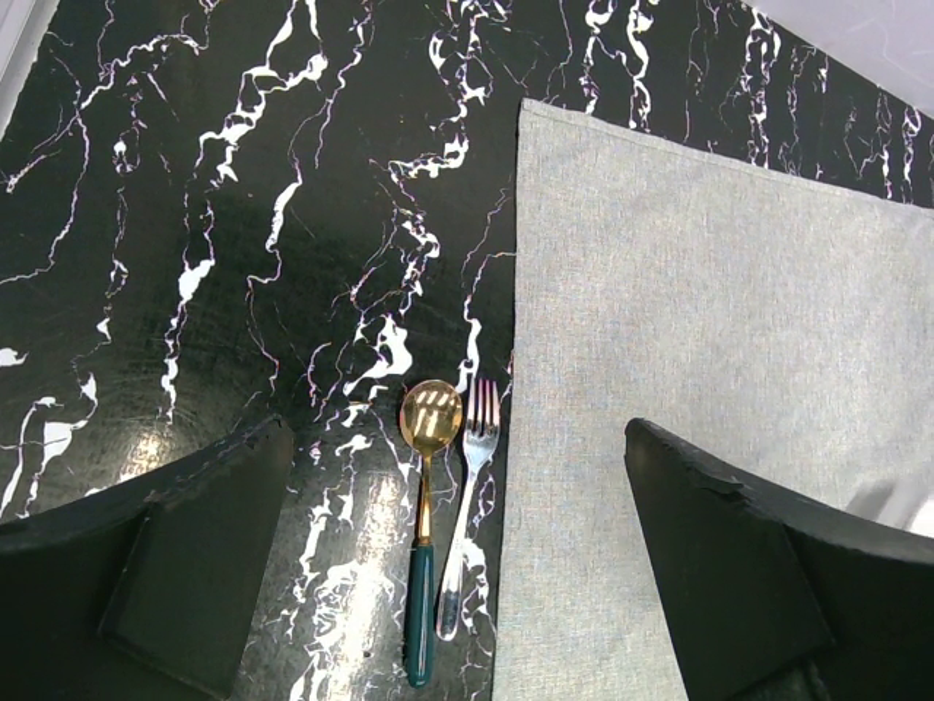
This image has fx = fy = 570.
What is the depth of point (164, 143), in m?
0.332
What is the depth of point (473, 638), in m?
0.365
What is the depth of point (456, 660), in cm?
35.9
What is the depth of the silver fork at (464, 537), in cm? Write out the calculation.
Actual span ≈ 16.6 cm
Opposite edges: (449, 638), (489, 380)
Apparent span = sqrt((489 - 449)^2 + (638 - 380)^2) = 261 px
Distance = focal length * actual span / apparent span = 570 * 16.6 / 261 = 36.3 cm
